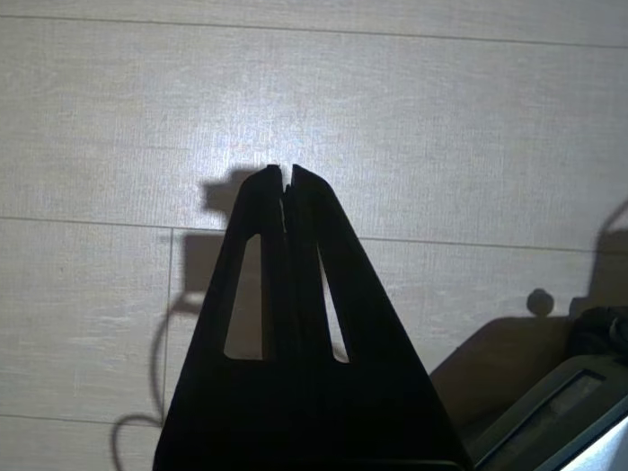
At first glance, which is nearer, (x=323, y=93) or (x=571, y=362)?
(x=571, y=362)

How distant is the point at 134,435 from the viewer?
56.8 centimetres

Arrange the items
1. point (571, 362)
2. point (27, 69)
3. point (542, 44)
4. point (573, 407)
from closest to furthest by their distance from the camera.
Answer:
point (573, 407) < point (571, 362) < point (27, 69) < point (542, 44)

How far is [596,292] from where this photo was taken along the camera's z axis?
0.61 m

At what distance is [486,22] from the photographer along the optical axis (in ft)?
1.91

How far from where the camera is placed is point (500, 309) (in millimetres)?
604

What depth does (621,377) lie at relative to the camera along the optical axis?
1.235 feet

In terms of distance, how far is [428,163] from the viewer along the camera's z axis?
586mm

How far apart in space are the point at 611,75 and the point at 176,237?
0.45 metres

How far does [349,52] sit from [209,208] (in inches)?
8.02

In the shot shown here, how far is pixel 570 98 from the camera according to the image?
23.54 inches

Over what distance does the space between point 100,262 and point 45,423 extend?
173mm

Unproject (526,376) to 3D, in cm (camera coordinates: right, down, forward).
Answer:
(20.4, 13.7, 61.0)

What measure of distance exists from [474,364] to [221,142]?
1.085 feet

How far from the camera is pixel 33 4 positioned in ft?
1.74

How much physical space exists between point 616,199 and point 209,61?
1.377ft

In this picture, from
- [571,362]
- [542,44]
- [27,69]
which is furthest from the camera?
[542,44]

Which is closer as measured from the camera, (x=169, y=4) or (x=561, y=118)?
(x=169, y=4)

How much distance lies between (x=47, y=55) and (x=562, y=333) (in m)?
0.58

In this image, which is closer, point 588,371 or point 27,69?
point 588,371

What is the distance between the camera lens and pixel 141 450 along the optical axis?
0.57 metres

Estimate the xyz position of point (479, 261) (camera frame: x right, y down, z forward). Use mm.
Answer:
(158, 24, 599)

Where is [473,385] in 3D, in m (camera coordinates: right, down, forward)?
(0.153, 0.146, 0.605)
